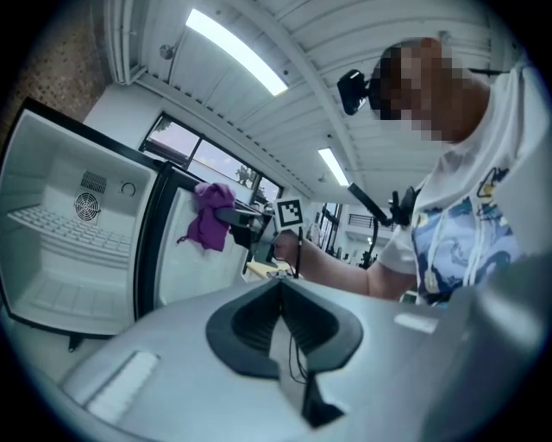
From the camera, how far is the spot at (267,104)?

146 centimeters.

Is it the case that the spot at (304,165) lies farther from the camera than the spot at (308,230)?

Nope.

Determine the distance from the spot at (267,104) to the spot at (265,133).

62 centimeters.

